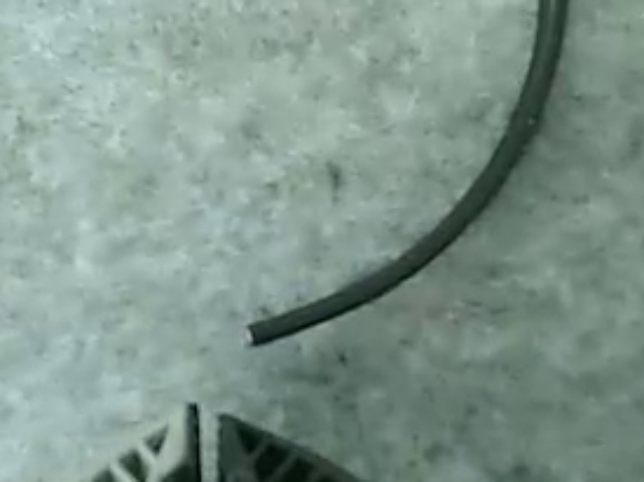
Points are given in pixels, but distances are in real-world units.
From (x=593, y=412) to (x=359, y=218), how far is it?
1.74 inches

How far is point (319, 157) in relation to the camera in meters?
0.16

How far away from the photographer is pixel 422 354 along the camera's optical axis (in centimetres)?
15.4

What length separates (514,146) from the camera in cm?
16.0

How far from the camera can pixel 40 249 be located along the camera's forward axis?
0.533 feet

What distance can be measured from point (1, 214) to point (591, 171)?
9.1 cm

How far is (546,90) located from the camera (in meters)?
0.16

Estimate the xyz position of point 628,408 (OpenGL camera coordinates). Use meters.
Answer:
(0.043, -0.024, -0.150)

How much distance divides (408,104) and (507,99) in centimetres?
1.5

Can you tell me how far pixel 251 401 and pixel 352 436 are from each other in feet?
0.05

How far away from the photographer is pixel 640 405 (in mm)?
150

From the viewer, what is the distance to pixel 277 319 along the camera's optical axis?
0.15 meters

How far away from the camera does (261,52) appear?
0.17 meters

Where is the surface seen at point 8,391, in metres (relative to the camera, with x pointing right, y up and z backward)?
(-0.047, -0.022, -0.156)

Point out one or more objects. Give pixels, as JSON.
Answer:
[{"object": "black cable", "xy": [551, 36]}]
